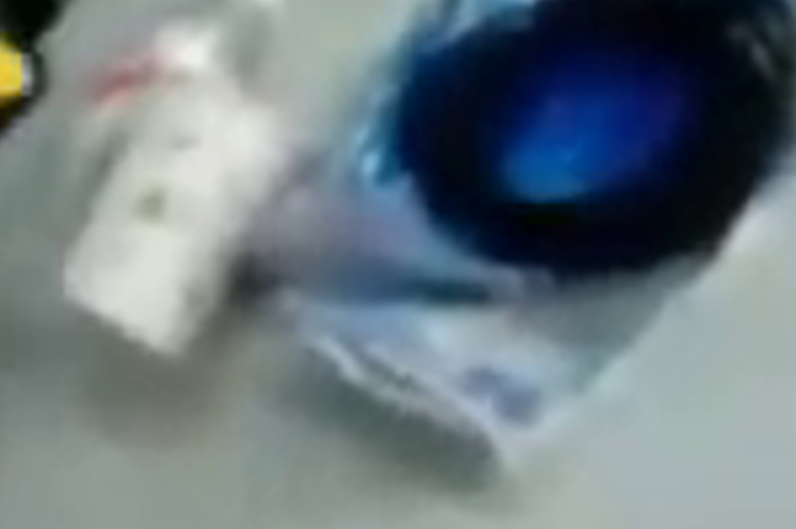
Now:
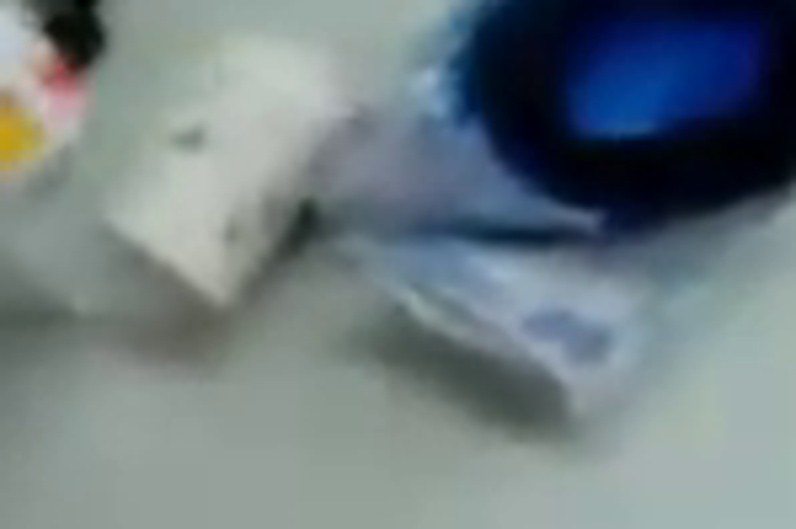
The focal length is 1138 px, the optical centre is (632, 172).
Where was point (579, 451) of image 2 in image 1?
[519, 512]
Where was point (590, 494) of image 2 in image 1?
out of view
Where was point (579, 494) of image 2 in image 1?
out of view
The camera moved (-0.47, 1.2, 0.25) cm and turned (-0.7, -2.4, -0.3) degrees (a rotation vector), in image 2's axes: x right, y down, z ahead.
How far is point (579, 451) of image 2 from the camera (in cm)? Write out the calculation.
Same point in image 1: (519, 512)
Lens distortion: too large to triangulate
Depth ≈ 26.3 cm
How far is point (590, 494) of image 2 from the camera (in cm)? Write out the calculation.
Same point in image 1: out of view, so can't triangulate
Depth ≈ 25.3 cm
